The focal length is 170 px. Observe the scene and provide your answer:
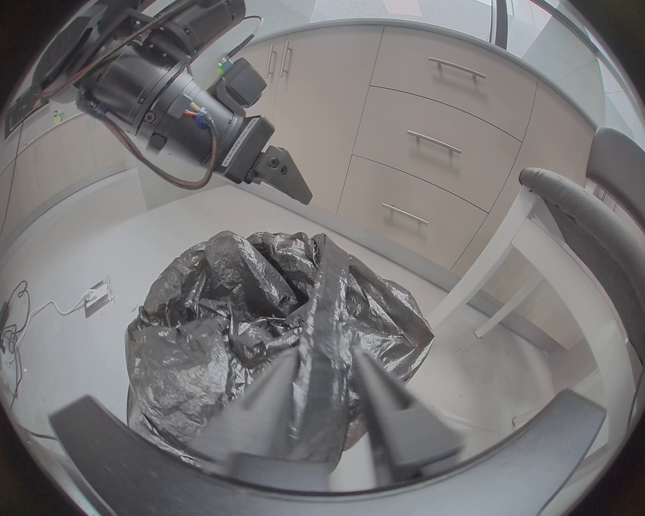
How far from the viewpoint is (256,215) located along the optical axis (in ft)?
2.47

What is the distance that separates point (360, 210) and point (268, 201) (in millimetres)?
540

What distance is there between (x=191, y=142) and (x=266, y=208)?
30.44 inches

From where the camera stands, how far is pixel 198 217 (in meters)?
0.66

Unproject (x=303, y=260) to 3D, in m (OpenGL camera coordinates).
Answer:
(-0.022, -0.002, -0.200)

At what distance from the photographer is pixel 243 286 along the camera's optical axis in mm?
175

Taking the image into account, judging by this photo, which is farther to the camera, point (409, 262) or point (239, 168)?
point (409, 262)

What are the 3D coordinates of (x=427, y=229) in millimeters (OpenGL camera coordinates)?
(331, 91, -495)

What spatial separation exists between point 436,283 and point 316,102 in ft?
2.63

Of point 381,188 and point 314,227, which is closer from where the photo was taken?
point 381,188

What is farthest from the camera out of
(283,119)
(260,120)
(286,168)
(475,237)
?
(283,119)

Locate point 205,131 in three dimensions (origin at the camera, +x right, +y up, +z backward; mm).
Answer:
(-81, 87, -89)

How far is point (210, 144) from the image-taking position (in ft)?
0.32

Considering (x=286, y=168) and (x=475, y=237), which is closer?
(x=286, y=168)

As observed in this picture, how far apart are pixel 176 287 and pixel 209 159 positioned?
0.12m

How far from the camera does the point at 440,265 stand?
0.52m

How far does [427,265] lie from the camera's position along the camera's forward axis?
0.60 m

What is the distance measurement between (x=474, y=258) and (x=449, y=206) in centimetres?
18.9

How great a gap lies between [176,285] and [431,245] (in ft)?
2.05

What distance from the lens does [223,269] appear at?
0.17 meters

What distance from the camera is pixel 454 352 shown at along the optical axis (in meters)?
0.40

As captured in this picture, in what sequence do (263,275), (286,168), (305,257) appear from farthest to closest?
(305,257) > (263,275) > (286,168)

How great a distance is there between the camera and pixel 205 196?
82.5cm
